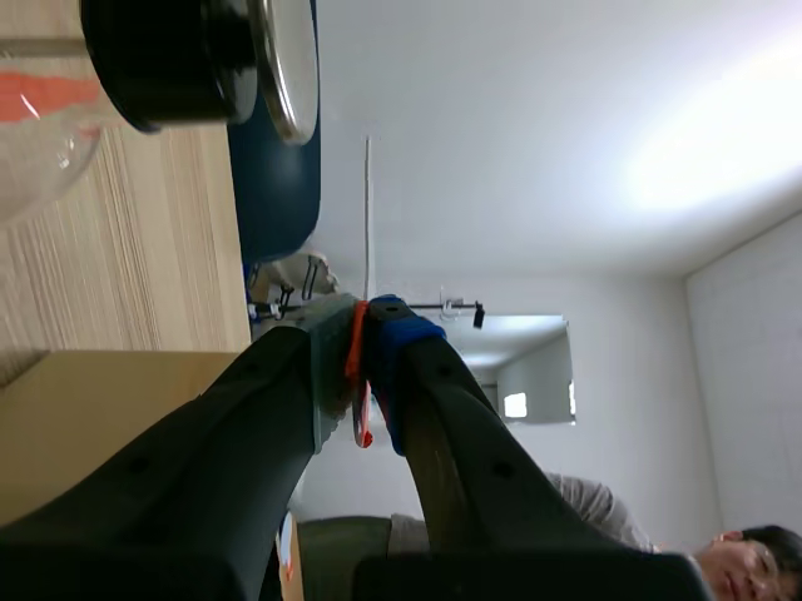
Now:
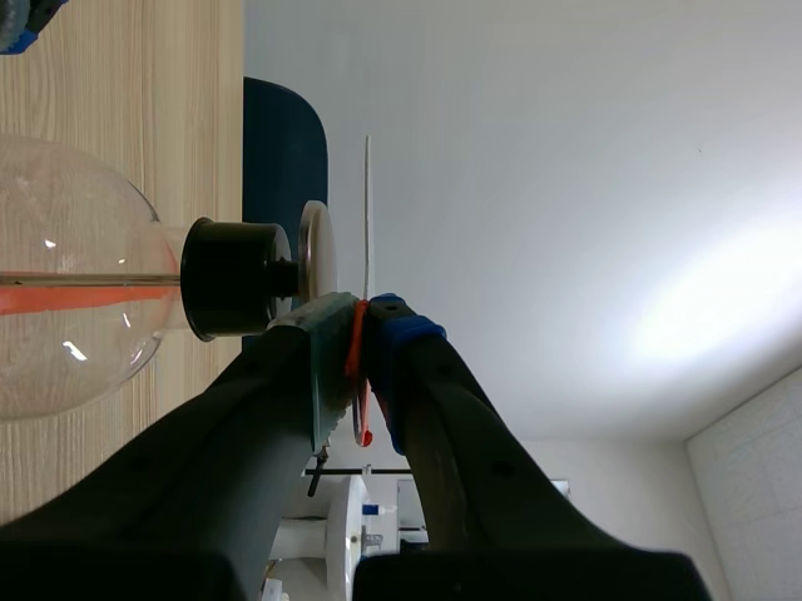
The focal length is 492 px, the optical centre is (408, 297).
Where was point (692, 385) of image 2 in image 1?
[699, 223]
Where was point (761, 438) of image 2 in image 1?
[758, 275]
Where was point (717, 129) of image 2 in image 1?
out of view
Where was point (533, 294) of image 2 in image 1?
[543, 126]
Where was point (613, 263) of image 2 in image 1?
[634, 89]
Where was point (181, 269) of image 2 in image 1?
[85, 21]
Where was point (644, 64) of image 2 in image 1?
out of view
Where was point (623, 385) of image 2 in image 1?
[629, 223]
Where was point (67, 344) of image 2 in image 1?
out of view
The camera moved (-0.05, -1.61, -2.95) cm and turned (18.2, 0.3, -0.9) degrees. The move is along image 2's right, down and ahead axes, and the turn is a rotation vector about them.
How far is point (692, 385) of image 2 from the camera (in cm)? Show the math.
Match in image 1: (699, 223)
Lens distortion: small
Corrected for the turn = (699, 223) rotated by (-18.2, -0.3, 0.9) degrees = (697, 385)
Parallax in x = 697 - 692 = 5 px, too small to triangulate
Depth ≈ 207.2 cm
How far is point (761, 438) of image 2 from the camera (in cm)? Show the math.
Match in image 1: (758, 275)
Lens distortion: small
Corrected for the turn = (758, 275) rotated by (-18.2, -0.3, 0.9) degrees = (767, 440)
Parallax in x = 767 - 761 = 6 px, too small to triangulate
Depth ≈ 209.4 cm
